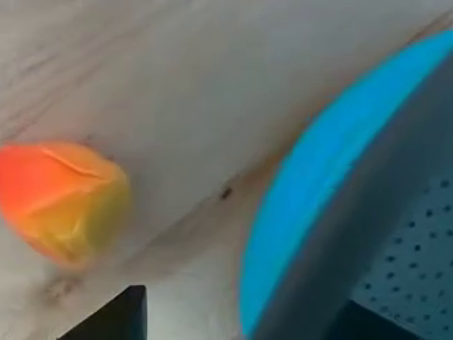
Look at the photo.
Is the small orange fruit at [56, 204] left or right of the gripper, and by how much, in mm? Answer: Left by 38 mm
